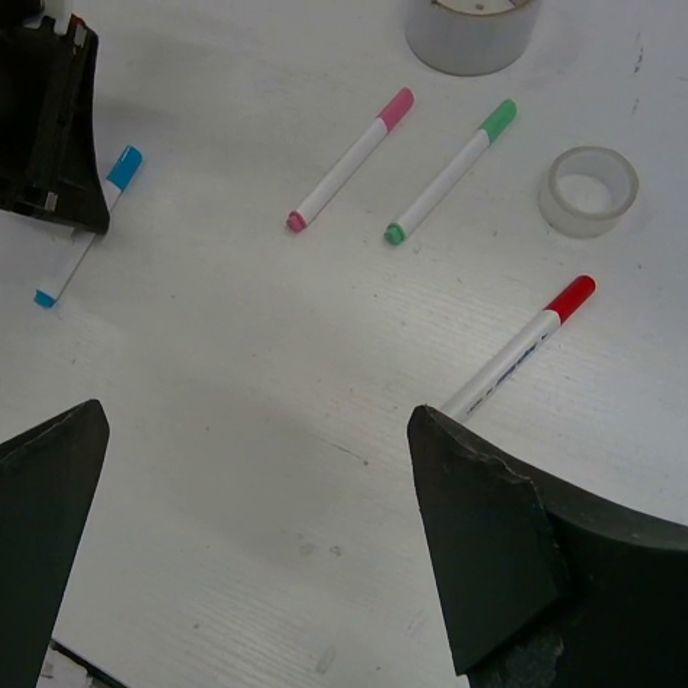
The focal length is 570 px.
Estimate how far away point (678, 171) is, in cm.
33.7
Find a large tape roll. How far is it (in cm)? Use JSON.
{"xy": [470, 36], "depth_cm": 35.0}
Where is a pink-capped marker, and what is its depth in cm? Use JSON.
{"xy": [349, 158], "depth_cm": 35.8}
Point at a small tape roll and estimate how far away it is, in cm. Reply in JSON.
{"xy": [588, 189], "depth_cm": 33.9}
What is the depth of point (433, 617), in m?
0.279
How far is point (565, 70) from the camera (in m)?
0.369
